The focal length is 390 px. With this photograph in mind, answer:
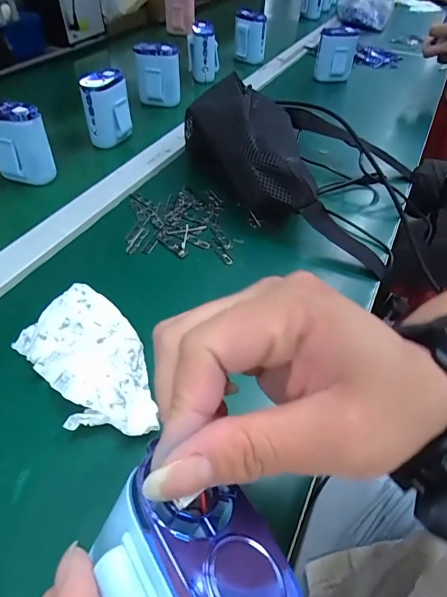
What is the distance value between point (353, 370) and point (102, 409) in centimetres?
18.8

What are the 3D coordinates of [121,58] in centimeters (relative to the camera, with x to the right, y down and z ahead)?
(-24.4, -57.3, 93.7)

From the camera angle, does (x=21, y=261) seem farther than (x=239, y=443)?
Yes

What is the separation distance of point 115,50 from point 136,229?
73.5 cm

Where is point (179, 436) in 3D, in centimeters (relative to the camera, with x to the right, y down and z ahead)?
(-1.4, 4.3, 12.3)

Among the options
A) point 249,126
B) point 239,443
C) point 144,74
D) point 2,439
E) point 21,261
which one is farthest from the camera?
point 144,74

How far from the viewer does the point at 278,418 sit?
0.12 m

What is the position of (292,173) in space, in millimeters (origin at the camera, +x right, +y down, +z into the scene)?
(69, -125, 392)

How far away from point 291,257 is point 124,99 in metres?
0.33

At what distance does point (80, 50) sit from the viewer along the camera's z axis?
0.88 meters

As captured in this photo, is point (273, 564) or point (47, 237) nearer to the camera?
point (273, 564)

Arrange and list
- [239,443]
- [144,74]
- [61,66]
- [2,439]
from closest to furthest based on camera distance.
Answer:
[239,443] → [2,439] → [144,74] → [61,66]

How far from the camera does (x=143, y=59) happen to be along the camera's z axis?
61.3 cm

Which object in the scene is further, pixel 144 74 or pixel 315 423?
pixel 144 74

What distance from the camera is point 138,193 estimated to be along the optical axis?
1.528ft

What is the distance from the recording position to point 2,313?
0.33 meters

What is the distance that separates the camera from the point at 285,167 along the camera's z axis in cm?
39.1

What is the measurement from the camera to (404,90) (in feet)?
2.83

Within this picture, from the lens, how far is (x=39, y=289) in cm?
35.3

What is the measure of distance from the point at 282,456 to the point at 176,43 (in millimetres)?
1097

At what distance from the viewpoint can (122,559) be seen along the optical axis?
0.382 feet

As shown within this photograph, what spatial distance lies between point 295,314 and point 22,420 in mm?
230
